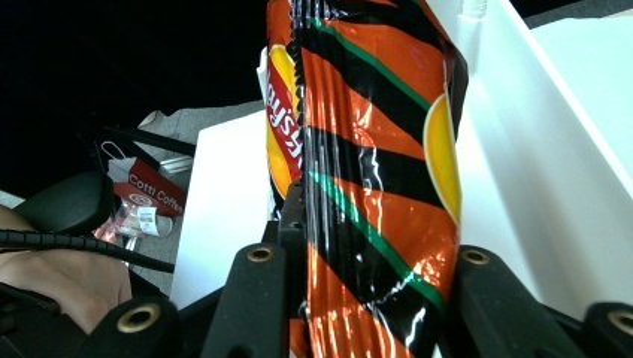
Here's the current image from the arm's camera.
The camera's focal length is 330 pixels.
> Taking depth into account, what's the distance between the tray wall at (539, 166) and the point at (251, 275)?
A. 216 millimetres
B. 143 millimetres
A
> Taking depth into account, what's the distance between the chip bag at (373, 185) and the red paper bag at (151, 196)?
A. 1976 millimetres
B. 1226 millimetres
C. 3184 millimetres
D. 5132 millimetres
B
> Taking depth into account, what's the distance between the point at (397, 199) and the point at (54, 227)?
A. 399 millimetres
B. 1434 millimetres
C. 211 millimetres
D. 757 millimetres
A
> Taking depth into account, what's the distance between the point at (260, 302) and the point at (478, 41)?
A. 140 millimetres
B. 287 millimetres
B
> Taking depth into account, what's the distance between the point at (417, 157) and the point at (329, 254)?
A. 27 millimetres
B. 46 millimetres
A
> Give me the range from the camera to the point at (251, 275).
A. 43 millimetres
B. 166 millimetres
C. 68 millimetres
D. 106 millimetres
C
